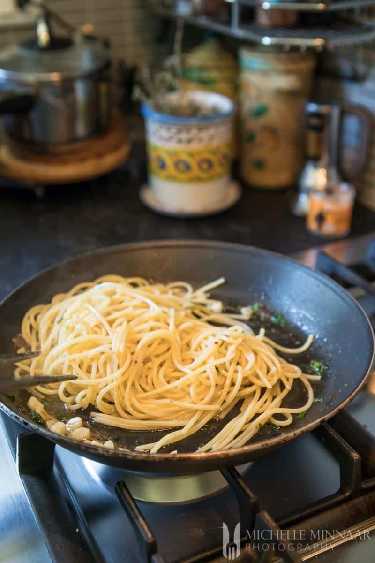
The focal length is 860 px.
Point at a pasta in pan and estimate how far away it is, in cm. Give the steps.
Position in the image: (161, 361)
Edges: (22, 327), (312, 397)
Apparent size = sqrt((312 - 22)^2 + (397 - 327)^2) = 298 px
Real size ≈ 25.8 cm
Depth = focal length * real size / apparent size = 860 * 25.8 / 298 = 74.5 cm
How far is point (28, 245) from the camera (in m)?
0.982
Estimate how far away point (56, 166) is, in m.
1.055
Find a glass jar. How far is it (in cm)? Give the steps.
Position in the image: (331, 210)
Edges: (318, 235), (346, 182)
Apparent size = sqrt((346 - 318)^2 + (235 - 182)^2) = 60 px
Real size ≈ 6.8 cm
Depth = focal length * real size / apparent size = 860 * 6.8 / 60 = 97.5 cm
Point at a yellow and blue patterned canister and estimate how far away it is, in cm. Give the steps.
Position in the image: (191, 153)
Edges: (180, 206), (202, 92)
Apparent size = sqrt((202 - 180)^2 + (206 - 92)^2) = 116 px
Real size ≈ 13.5 cm
Depth = focal length * real size / apparent size = 860 * 13.5 / 116 = 100.1 cm
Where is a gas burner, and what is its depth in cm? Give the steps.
Position in the image: (162, 483)
Edges: (92, 476), (243, 475)
Apparent size = sqrt((243 - 92)^2 + (476 - 475)^2) = 151 px
Real size ≈ 12.3 cm
Depth = focal length * real size / apparent size = 860 * 12.3 / 151 = 70.1 cm
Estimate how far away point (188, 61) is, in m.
1.108
